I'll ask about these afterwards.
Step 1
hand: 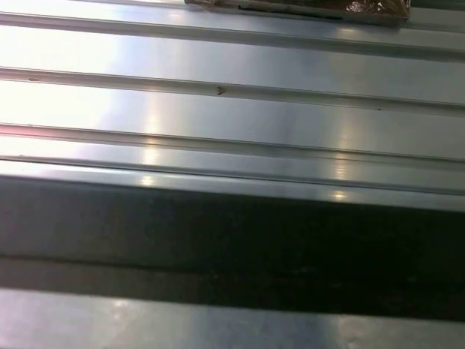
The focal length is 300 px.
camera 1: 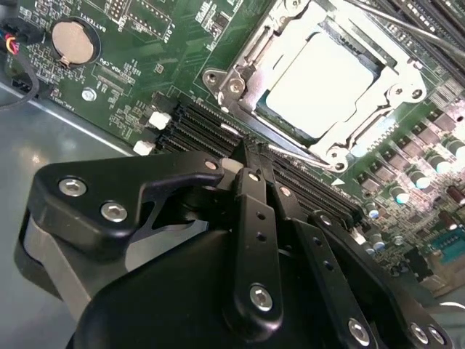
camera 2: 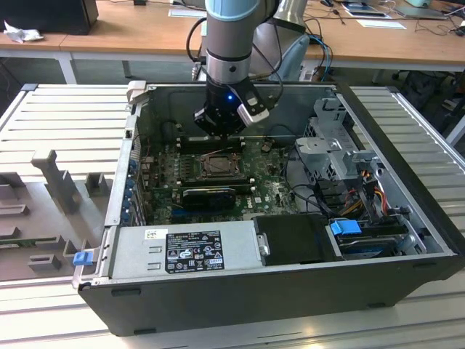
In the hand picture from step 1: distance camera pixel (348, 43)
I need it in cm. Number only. 21.6
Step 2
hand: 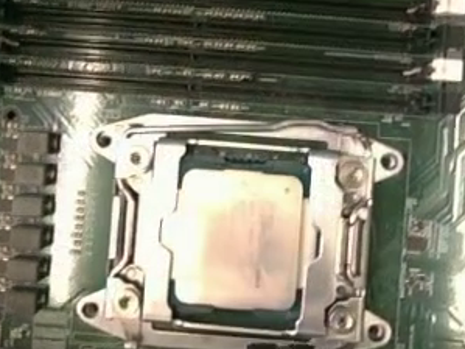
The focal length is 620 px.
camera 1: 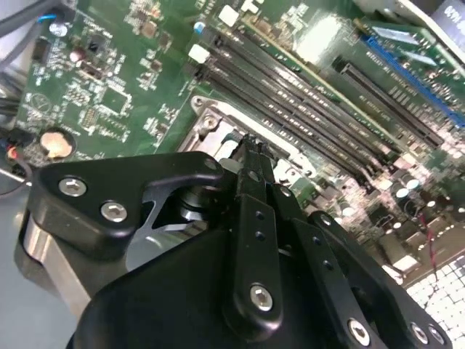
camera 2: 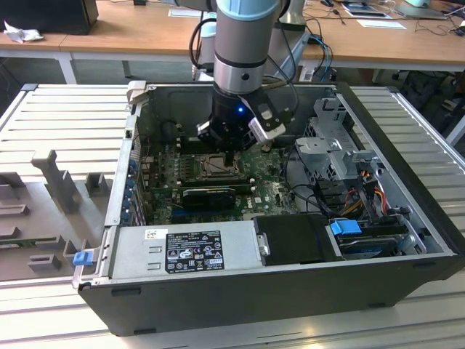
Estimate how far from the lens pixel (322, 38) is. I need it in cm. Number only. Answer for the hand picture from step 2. 19.9
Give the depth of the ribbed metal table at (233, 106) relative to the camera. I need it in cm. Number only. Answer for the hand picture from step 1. 21.1
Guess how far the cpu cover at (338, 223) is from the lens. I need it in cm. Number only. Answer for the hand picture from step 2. 19.7
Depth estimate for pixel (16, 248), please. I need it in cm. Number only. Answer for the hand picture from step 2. 20.0
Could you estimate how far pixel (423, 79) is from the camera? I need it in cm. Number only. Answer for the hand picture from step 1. 21.6
